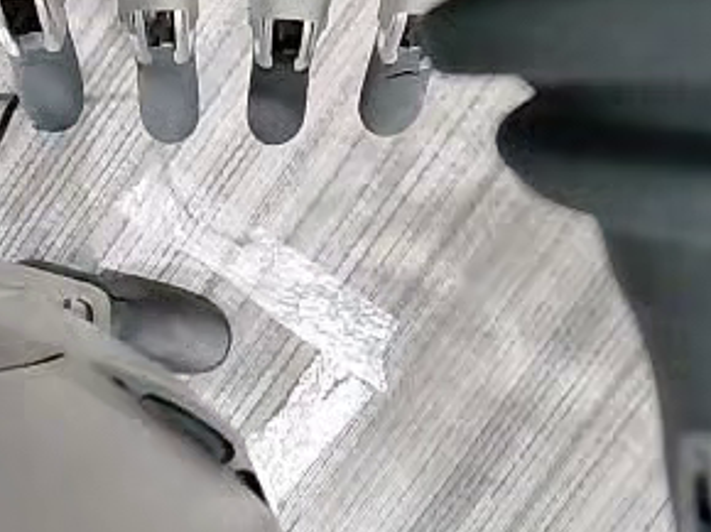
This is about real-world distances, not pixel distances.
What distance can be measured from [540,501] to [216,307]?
307 mm

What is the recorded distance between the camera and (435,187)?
593mm

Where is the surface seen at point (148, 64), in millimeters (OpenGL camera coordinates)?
(-48, 47, -168)

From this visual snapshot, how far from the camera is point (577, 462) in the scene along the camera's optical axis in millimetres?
641

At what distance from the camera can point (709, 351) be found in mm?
59

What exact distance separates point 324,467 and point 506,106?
0.316 m

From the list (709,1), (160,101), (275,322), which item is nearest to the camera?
(709,1)

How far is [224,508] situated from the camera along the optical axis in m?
0.146

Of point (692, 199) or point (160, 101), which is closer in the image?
point (692, 199)

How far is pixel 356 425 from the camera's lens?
1.962 feet

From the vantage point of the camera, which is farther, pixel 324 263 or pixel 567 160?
pixel 324 263

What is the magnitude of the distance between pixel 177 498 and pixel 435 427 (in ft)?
1.649

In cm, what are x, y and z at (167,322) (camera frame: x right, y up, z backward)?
(-14.0, -4.2, -54.2)

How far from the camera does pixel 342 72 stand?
1.872ft

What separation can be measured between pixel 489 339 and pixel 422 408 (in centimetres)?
7.6

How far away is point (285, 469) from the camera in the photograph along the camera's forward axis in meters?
0.590

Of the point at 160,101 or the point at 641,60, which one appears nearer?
the point at 641,60

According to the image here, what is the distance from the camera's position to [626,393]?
0.644 m

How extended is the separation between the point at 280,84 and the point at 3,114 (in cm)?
44.5

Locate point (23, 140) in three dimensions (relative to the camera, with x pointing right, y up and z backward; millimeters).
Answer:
(-253, 96, -535)

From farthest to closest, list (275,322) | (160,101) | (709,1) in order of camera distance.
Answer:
(275,322)
(160,101)
(709,1)

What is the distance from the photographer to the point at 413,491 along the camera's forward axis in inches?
24.15

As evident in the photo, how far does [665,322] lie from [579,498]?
2.073 feet
